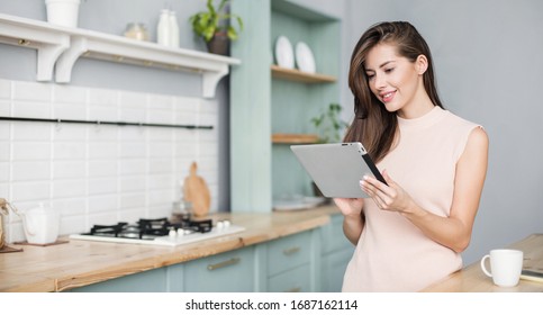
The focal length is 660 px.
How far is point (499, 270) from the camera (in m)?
1.39
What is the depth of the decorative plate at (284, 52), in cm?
356.8
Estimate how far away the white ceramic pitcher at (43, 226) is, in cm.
217.4
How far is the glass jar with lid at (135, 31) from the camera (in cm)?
261.1
